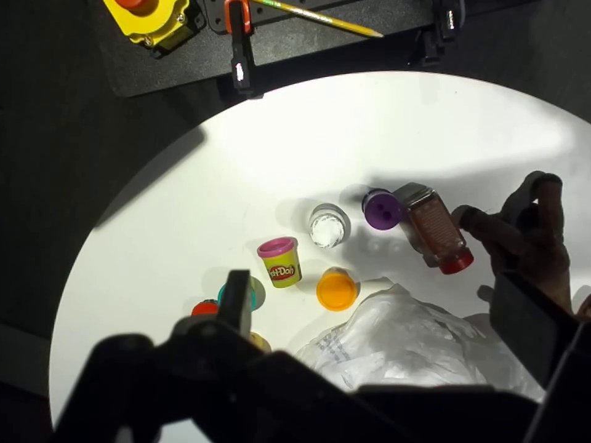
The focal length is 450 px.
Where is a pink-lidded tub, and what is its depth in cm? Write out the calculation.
Pixel: (283, 264)
Edge pixels: (276, 238), (282, 287)
Span in pixels = √((282 - 276)² + (287 - 238)²) = 49 px
Real span ≈ 6.7 cm
Depth = focal length · real span / span in pixels = 450 · 6.7 / 49 = 61.5 cm
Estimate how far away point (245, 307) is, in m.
0.13
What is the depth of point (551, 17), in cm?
122.0
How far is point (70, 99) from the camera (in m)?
1.48
